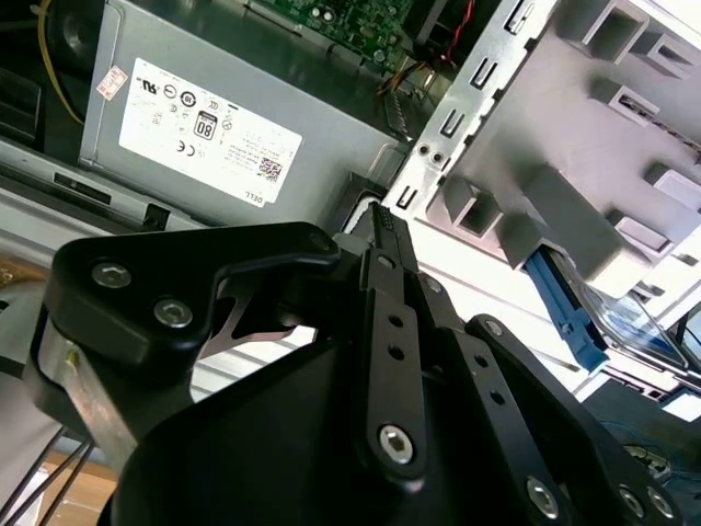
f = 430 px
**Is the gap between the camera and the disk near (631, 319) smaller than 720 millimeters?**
Yes

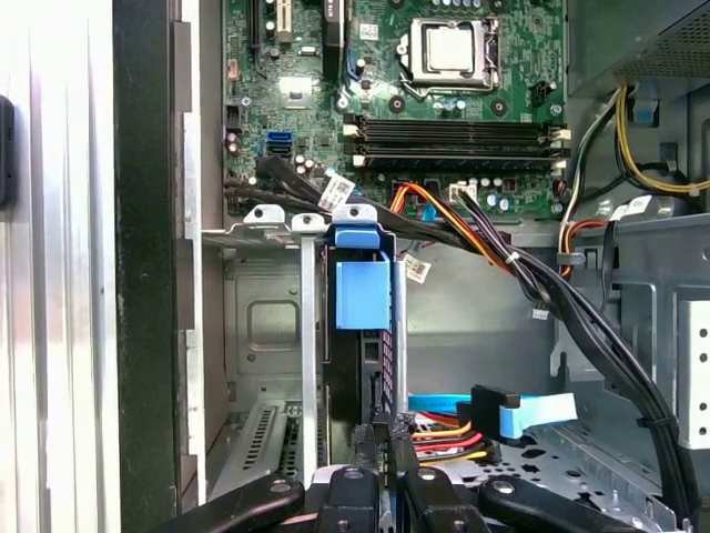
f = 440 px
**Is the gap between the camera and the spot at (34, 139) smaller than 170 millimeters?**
No

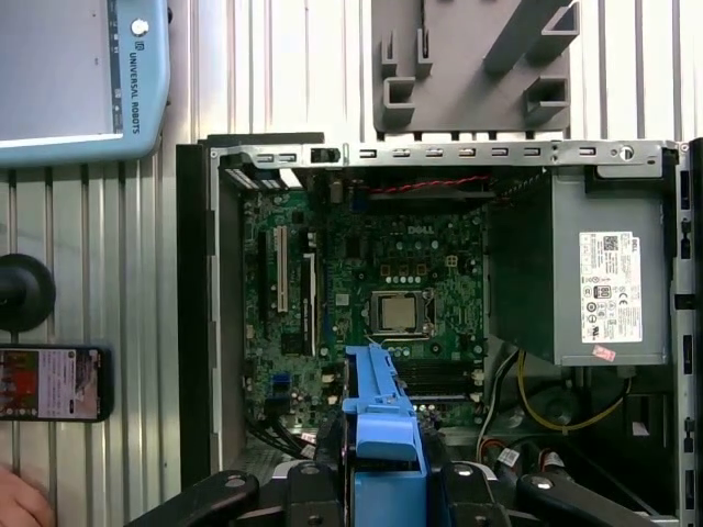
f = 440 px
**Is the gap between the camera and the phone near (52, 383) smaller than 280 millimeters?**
No

